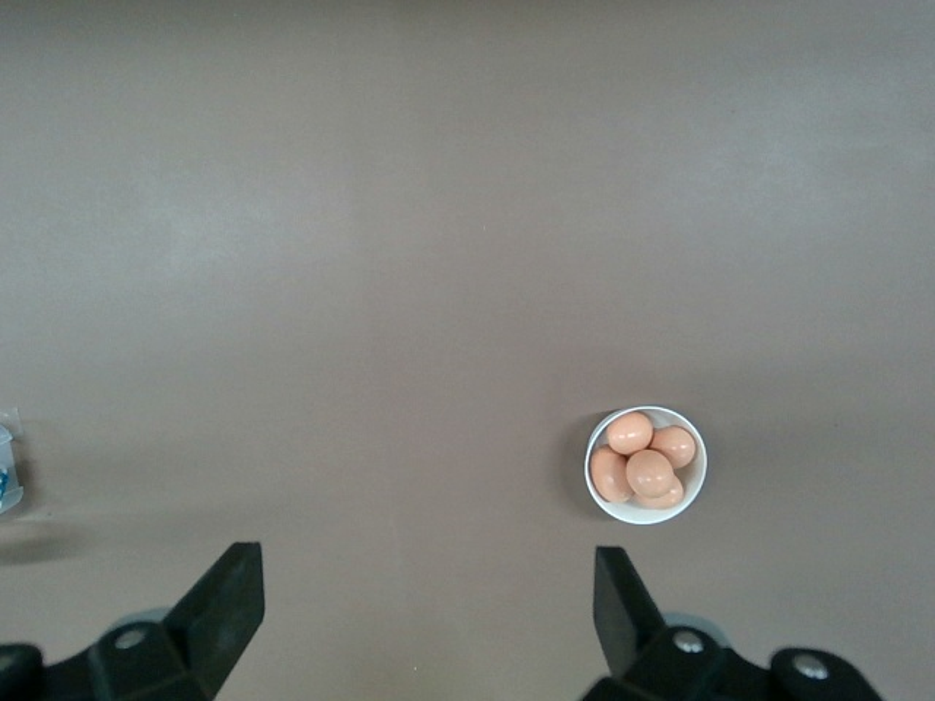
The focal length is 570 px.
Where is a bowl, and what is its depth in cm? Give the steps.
Location: (628, 511)
Endpoints: (645, 406), (645, 523)
Apparent size = 523 - 406 = 117 px
Real size: about 11.4 cm
Distance = focal length * real size / apparent size = 570 * 11.4 / 117 = 55.5 cm
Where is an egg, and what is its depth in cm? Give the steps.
Location: (628, 431)
Endpoints: (610, 443), (650, 423)
Apparent size = sqrt((650 - 610)^2 + (443 - 423)^2) = 45 px
Real size: about 4.5 cm
Distance = focal length * real size / apparent size = 570 * 4.5 / 45 = 57.0 cm
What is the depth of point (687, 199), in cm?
55.3
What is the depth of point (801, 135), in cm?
54.5
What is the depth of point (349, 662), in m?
0.618
